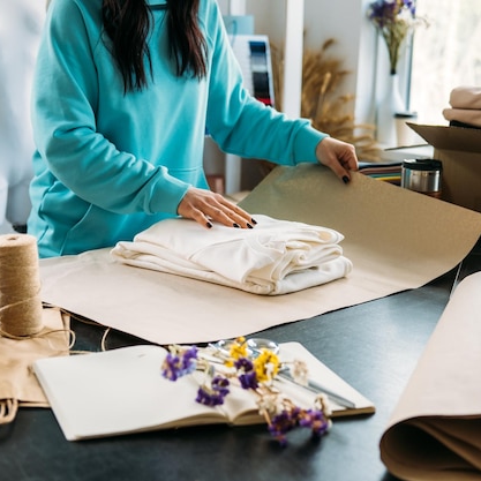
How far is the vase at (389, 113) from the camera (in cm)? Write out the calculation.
Opposite edges: (398, 76), (380, 146)
True size ≈ 25.3 cm
Size in the image = √((398 − 380)² + (146 − 76)²) = 72 px
Focal length ≈ 840 px
Distance from the camera = focal length × true size ÷ size in the image = 840 × 25.3 ÷ 72 = 295.2 cm
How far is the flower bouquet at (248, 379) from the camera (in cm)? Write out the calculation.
Opposite edges: (169, 348), (330, 426)
True size ≈ 20.2 cm
Size in the image = √((330 − 169)² + (426 − 348)²) = 179 px
Distance from the camera = focal length × true size ÷ size in the image = 840 × 20.2 ÷ 179 = 94.8 cm
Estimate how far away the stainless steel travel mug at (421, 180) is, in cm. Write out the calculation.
Opposite edges: (401, 177), (442, 177)
True size ≈ 9.0 cm
Size in the image = 442 − 401 = 41 px
Distance from the camera = focal length × true size ÷ size in the image = 840 × 9.0 ÷ 41 = 184.4 cm
